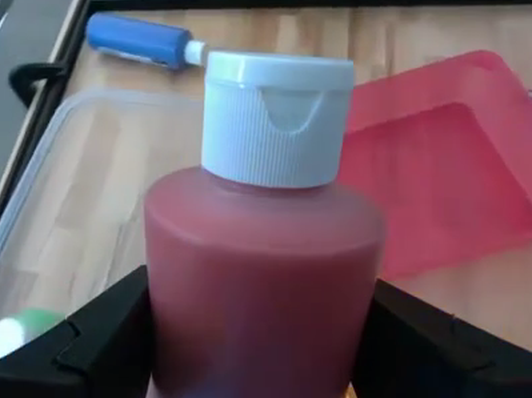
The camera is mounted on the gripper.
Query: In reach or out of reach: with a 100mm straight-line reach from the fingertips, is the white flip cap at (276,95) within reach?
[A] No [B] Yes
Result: [B]
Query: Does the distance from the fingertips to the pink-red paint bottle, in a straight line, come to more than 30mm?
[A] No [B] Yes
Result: [B]
